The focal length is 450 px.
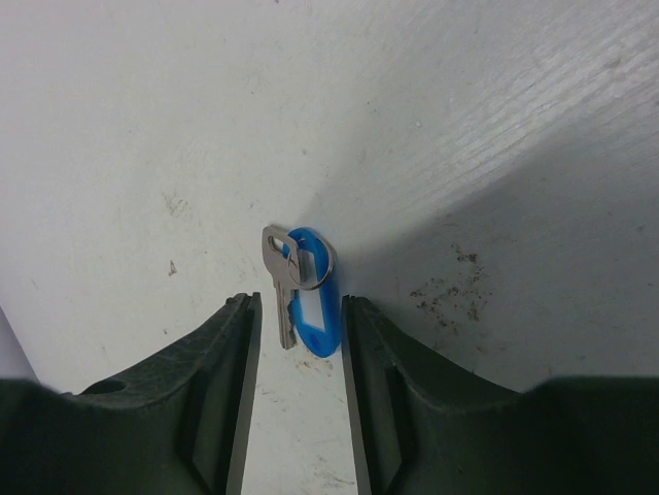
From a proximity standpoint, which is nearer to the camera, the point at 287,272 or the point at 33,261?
the point at 287,272

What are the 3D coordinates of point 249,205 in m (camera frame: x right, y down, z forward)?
(-0.031, -0.016, 0.171)

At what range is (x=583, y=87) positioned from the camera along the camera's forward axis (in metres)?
0.09

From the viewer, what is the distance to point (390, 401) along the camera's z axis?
0.07m

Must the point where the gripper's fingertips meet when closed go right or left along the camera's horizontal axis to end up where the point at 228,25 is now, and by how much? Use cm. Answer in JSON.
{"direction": "left", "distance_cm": 2.5}

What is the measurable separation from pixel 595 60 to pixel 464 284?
0.197ft

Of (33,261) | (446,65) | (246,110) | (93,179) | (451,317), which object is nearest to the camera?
(446,65)

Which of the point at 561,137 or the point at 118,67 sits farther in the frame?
the point at 118,67

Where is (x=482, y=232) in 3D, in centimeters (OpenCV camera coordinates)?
(3.9, -0.4, 11.6)

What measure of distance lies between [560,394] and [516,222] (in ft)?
0.27

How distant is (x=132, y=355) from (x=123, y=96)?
0.589 feet

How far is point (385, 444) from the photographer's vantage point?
0.08 meters

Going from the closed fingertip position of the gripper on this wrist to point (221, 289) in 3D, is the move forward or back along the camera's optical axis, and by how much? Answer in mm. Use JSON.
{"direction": "forward", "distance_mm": 54}

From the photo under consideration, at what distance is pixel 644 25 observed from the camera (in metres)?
0.08

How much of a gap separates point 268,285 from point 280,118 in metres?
0.07

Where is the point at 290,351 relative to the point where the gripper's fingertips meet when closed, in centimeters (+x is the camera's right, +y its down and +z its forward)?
(-0.6, 2.5, 3.5)

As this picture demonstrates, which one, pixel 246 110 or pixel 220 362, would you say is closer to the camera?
pixel 220 362

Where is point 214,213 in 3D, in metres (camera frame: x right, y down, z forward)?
(-0.049, -0.014, 0.188)

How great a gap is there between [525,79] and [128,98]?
0.18 m

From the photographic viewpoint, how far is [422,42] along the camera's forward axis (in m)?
0.11

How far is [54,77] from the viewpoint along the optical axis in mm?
248

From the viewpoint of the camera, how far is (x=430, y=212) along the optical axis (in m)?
0.12

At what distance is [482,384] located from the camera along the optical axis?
0.08 meters

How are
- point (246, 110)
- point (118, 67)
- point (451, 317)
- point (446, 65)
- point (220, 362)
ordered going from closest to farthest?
1. point (220, 362)
2. point (446, 65)
3. point (451, 317)
4. point (246, 110)
5. point (118, 67)

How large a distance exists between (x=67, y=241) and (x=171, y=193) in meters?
0.16

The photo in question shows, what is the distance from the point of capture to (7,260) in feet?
1.48

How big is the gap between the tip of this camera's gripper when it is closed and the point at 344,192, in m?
0.04
